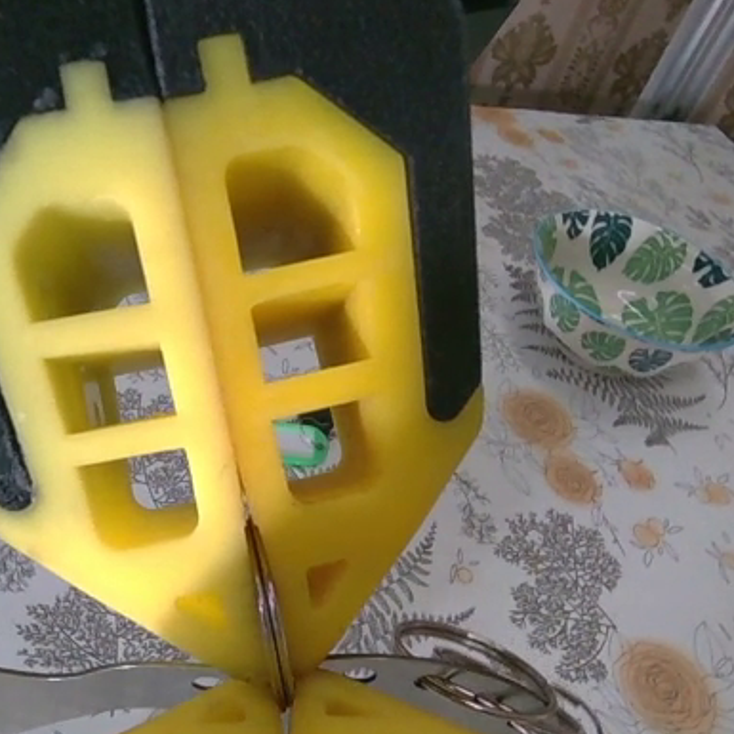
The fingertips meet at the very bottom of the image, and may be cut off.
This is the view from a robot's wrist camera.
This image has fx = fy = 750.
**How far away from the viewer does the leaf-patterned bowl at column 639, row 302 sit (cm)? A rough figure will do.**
Approximately 45 centimetres.

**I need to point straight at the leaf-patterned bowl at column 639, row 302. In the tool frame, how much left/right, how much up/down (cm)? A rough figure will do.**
It's 23 centimetres to the right and 5 centimetres down.

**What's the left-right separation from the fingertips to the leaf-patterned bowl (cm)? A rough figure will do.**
23 centimetres to the right or so.

